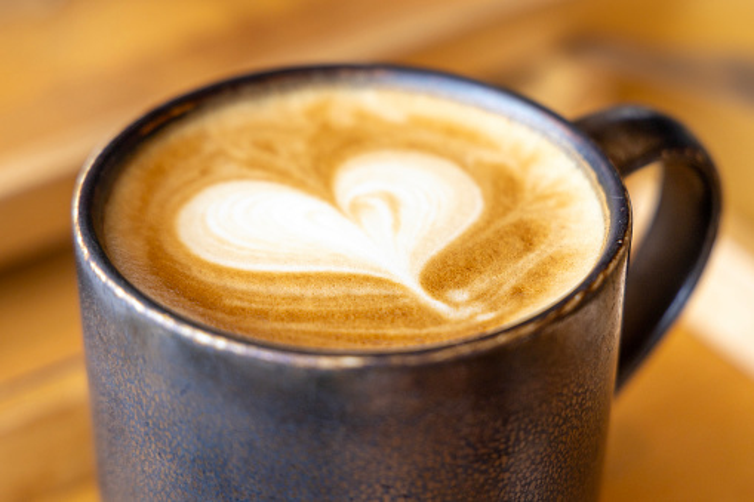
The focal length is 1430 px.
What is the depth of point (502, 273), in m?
0.209
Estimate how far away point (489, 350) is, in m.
0.183
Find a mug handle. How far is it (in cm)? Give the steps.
Position in the image: (667, 227)
Edges: (625, 381), (655, 111)
Apparent span = √((655 - 625)² + (381 - 111)²) = 272 px
Physical span ≈ 4.7 cm
Distance from the camera = focal length · physical span / apparent span = 1430 · 4.7 / 272 = 24.7 cm
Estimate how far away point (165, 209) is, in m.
0.223
